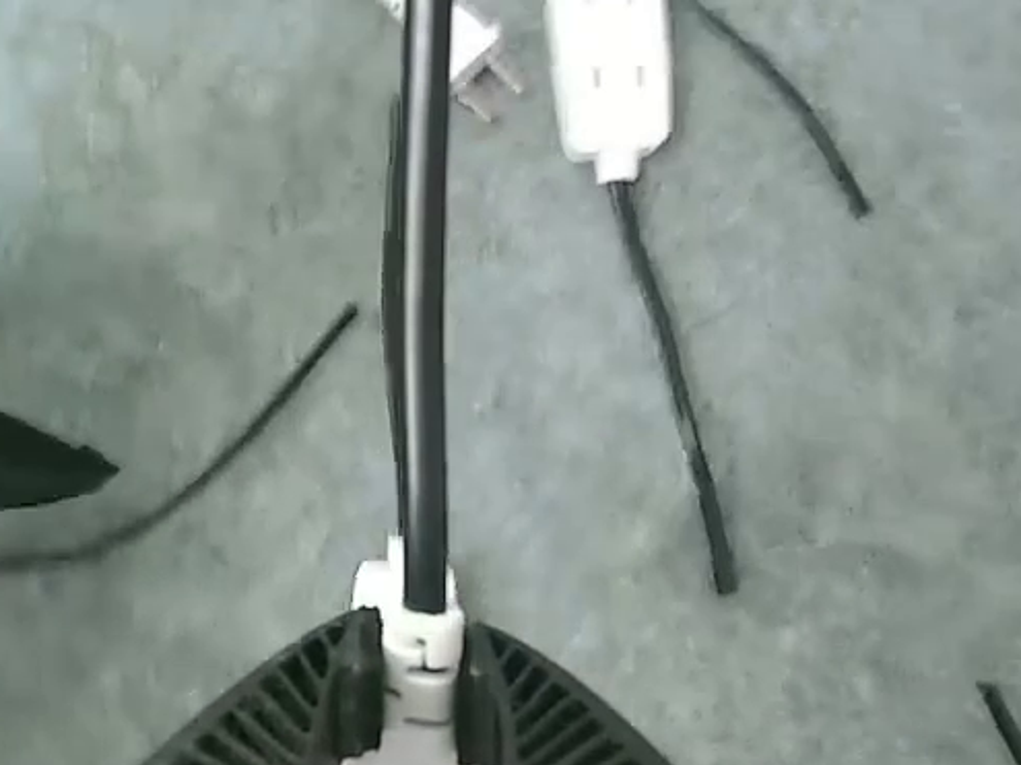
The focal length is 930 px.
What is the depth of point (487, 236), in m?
0.279
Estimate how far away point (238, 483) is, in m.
0.273
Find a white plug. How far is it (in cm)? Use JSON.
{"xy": [611, 50], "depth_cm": 26.1}
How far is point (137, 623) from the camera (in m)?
0.271
